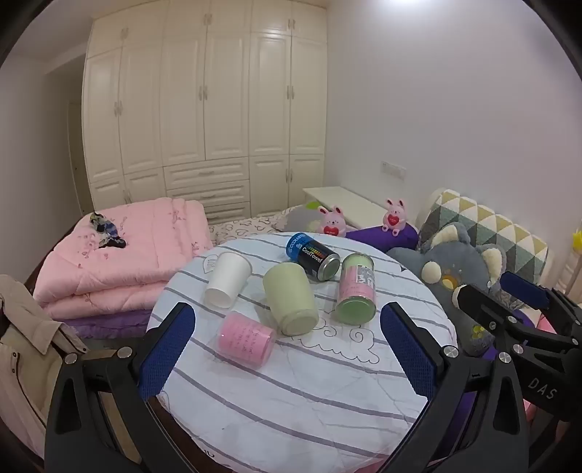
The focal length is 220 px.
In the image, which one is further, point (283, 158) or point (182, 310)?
point (283, 158)

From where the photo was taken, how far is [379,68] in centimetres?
119.5

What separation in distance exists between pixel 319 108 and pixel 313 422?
2.324 metres

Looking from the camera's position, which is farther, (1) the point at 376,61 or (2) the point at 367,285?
(1) the point at 376,61

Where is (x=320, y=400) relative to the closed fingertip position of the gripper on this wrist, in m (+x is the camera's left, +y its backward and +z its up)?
(-0.043, -0.097, -0.167)

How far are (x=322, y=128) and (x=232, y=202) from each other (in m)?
1.164

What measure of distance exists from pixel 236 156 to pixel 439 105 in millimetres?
1670

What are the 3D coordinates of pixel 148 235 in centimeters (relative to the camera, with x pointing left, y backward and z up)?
(67.2, -95.4, 1.7)

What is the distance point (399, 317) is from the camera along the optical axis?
9.1 centimetres

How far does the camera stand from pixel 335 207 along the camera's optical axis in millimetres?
833

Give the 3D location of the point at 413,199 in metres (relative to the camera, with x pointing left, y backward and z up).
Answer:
(-0.825, -1.280, 0.259)

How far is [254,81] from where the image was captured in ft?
5.320

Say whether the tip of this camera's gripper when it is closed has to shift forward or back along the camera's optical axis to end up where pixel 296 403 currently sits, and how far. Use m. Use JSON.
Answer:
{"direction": "forward", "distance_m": 0.093}

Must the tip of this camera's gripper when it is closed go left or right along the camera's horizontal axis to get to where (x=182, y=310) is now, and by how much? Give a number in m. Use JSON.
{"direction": "left", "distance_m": 0.049}

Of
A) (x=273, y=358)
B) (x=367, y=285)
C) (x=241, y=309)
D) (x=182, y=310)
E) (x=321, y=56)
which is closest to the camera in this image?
(x=182, y=310)

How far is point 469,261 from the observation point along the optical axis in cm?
64.3

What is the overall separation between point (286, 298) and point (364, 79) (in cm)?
183.2

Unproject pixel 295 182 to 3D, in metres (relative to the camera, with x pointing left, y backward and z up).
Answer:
(-0.094, -2.221, 0.574)

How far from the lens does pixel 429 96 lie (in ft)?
3.073

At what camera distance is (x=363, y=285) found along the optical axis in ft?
1.113

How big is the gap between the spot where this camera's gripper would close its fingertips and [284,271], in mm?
233

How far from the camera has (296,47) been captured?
61.43 inches

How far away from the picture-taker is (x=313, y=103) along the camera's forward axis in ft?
6.232

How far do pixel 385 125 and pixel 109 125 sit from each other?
2.254m

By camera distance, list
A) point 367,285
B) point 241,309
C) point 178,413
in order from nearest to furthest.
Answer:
1. point 178,413
2. point 367,285
3. point 241,309

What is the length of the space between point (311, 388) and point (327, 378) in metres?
0.026

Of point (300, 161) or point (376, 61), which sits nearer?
point (376, 61)
